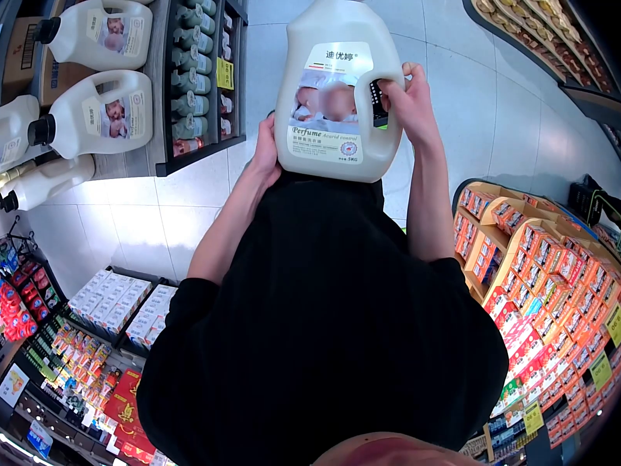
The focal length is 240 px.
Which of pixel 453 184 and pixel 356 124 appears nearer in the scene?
pixel 356 124

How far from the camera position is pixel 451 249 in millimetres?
377

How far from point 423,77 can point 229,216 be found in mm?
402

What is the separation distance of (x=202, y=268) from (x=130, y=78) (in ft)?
1.671

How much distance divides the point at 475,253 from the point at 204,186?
1813 millimetres

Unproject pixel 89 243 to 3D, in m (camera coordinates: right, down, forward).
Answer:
(-2.525, 0.128, 1.864)

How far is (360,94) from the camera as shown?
291 millimetres

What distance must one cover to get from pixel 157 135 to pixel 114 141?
0.539 feet

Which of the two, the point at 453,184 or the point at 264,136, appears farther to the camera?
the point at 453,184

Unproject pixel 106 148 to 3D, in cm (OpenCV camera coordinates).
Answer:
(-42.6, -18.3, 34.2)

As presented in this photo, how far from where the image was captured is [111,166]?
545 mm

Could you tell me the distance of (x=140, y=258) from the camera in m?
1.792

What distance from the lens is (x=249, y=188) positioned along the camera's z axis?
404 mm

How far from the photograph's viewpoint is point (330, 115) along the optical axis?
0.316m

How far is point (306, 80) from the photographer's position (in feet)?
0.907

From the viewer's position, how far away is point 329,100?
11.64 inches

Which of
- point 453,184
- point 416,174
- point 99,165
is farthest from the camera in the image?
point 453,184

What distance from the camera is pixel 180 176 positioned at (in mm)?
1441

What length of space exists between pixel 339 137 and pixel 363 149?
0.046 meters

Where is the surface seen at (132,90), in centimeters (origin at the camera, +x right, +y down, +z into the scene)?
(-40.6, -34.0, 36.8)

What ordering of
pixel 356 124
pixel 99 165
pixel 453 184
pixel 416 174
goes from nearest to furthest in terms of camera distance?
pixel 356 124, pixel 416 174, pixel 99 165, pixel 453 184

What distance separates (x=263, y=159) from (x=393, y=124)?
23.2cm

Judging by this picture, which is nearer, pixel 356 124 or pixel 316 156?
pixel 356 124
